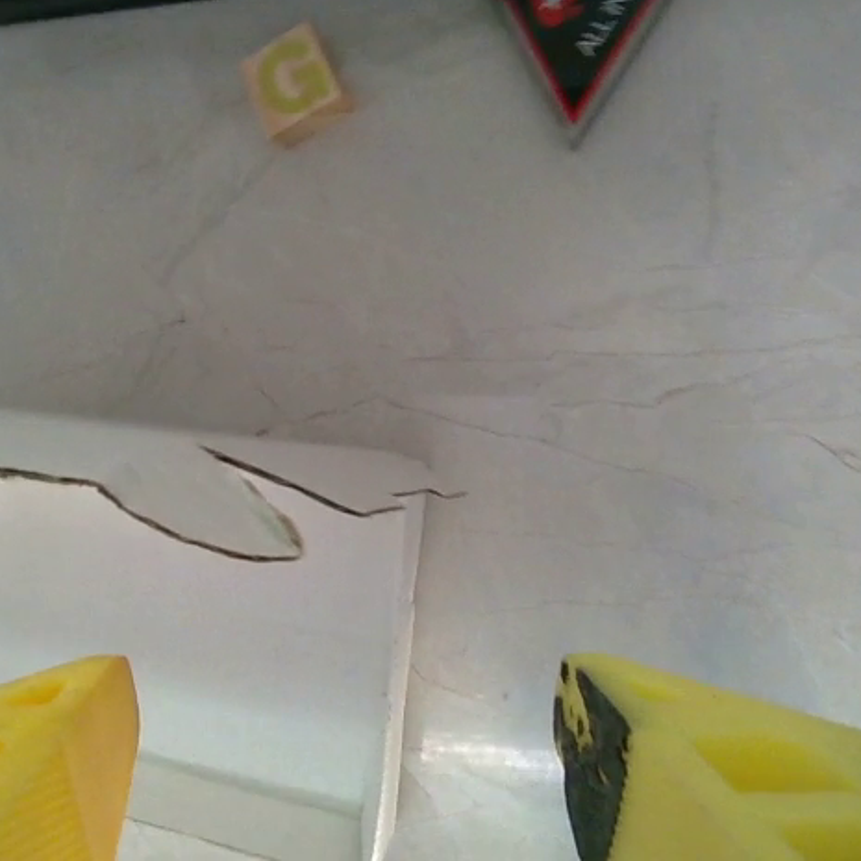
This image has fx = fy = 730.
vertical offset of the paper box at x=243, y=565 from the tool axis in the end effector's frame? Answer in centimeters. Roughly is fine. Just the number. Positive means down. 10
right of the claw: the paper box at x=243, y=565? No.
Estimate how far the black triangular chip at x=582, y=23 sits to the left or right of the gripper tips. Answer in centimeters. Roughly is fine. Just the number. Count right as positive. 7
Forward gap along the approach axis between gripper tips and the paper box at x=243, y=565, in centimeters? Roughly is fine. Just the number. 15
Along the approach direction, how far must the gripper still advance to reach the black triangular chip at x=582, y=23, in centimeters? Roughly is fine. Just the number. 19
